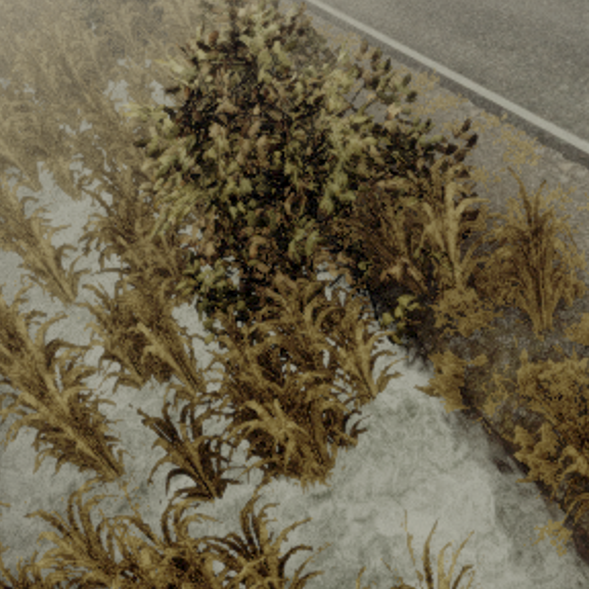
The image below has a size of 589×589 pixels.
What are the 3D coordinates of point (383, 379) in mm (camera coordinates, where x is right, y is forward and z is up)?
(1021, 7250, -905)

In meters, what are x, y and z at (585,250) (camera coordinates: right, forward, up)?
(3.62, 7.59, 0.53)

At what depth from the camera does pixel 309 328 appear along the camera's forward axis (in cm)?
656

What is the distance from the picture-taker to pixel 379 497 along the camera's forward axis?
6.83 metres

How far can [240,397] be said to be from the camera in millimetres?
7438

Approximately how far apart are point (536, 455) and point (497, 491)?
22.6 inches

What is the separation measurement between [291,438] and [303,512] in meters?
1.20

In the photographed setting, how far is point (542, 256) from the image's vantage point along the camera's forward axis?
6239mm

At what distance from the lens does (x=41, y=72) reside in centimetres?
1448

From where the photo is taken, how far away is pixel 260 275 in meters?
7.57

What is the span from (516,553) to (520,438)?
98 centimetres

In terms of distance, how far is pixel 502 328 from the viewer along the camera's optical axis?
7.23m

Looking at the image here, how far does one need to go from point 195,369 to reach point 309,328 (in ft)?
7.37

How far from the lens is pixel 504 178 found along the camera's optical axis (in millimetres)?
9090

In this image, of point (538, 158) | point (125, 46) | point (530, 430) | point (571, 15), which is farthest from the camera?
point (125, 46)

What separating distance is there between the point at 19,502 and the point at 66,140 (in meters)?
7.84

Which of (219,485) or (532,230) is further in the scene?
(219,485)

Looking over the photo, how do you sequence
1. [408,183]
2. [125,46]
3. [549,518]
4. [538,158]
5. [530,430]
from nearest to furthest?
[549,518], [530,430], [408,183], [538,158], [125,46]

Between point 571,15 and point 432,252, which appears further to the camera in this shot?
point 571,15

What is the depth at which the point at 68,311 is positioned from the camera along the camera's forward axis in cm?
1063

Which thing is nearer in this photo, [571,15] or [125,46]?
[571,15]

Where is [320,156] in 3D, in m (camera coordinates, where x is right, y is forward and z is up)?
(0.31, 7.11, 1.52)

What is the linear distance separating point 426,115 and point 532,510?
23.5 ft
